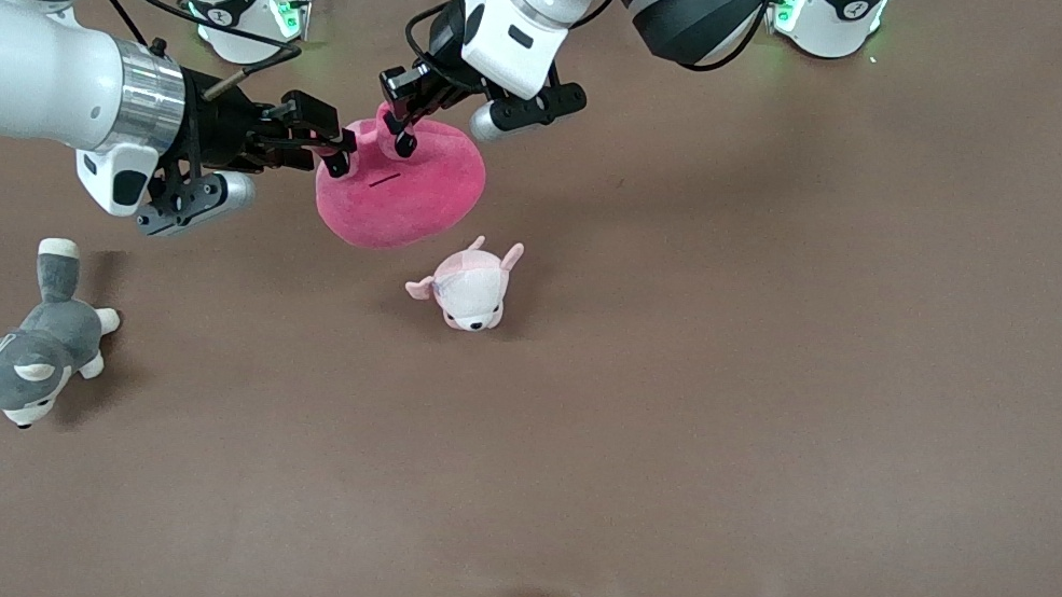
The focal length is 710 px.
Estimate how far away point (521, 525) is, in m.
1.008
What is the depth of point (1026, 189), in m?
1.187
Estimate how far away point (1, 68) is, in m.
0.431
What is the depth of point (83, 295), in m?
1.139
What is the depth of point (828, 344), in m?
1.090
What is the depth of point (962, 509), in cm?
100.6
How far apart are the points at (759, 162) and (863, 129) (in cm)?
19.5
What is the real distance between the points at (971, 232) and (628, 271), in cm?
56.9
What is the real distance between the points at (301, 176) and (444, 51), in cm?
71.2
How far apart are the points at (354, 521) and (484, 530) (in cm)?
18.7
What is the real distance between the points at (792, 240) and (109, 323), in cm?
109.5
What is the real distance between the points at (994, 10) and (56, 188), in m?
1.705
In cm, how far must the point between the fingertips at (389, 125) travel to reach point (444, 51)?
14.5
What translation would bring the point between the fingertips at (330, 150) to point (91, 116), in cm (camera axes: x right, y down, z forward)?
-9.8, 1.7, -22.7
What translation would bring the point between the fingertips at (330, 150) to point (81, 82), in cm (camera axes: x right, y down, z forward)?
-9.7, -0.3, -23.9
